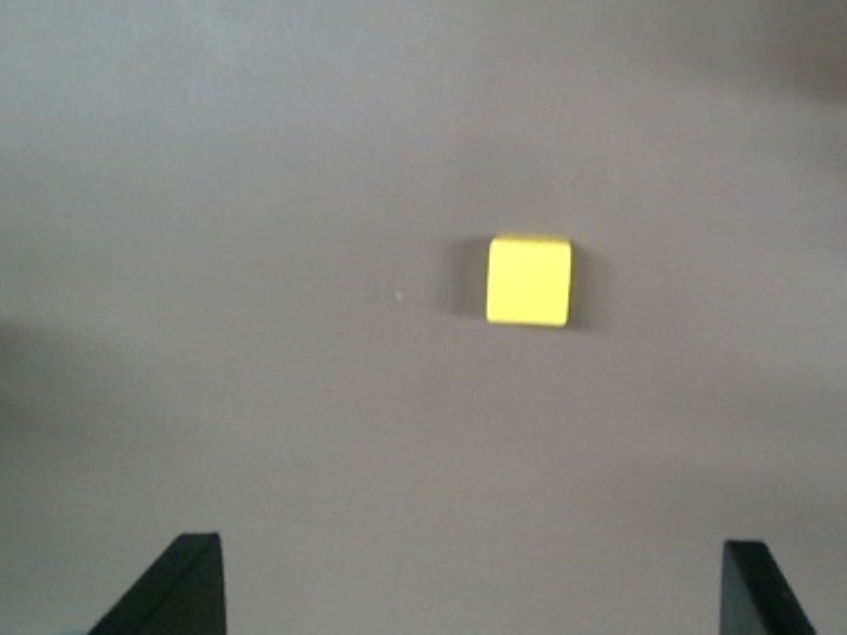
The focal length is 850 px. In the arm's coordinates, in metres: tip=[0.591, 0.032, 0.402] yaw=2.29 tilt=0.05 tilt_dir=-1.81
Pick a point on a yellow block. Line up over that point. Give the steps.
Yellow block: at (527, 269)
Where the gripper would land: (530, 305)
Error right in the picture: about -0.001 m
Error up in the picture: about 0.022 m
Picture right, in the arm's axes = (cos(yaw), sin(yaw)) = (cos(2.29), sin(2.29)) = (-0.659, 0.752)
Picture up, in the arm's axes = (-sin(yaw), cos(yaw)) = (-0.752, -0.659)
Move = error right * picture right + error up * picture up = -0.001 * (-0.659, 0.752) + 0.022 * (-0.752, -0.659) = (-0.016, -0.015) m
New position = tip + move = (0.591, 0.032) + (-0.016, -0.015) = (0.575, 0.017) m
Length of the move = sqrt((-0.016)^2 + (-0.015)^2) = 0.022 m
Lined up to begin with (within 0.02 m)? 0.022 >= 0.02, so no
